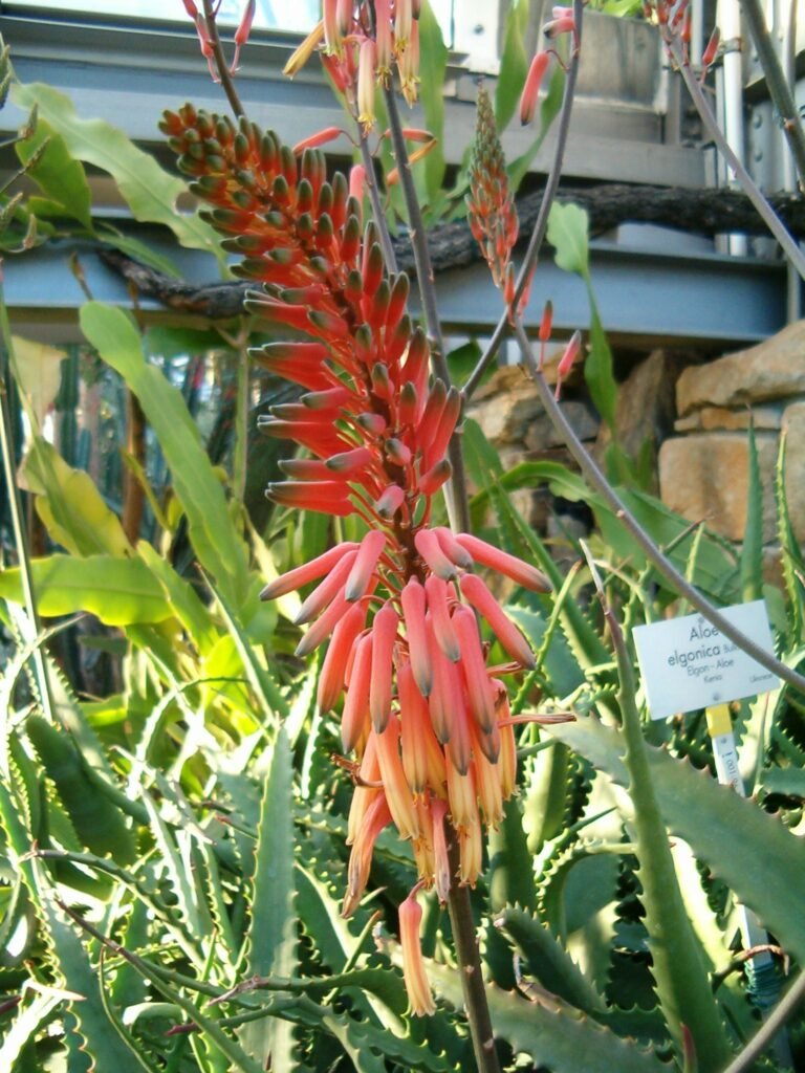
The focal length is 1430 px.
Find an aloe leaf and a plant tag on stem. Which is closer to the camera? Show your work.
Aloe leaf: pixel (666, 895), depth ≈ 65.7 cm
Plant tag on stem: pixel (702, 661), depth ≈ 86.6 cm
Depths: 65.7 < 86.6
Answer: aloe leaf
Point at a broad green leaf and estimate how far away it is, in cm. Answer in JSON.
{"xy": [273, 904], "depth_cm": 80.5}
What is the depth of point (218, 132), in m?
0.603
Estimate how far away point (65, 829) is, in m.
1.010
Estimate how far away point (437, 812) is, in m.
0.605
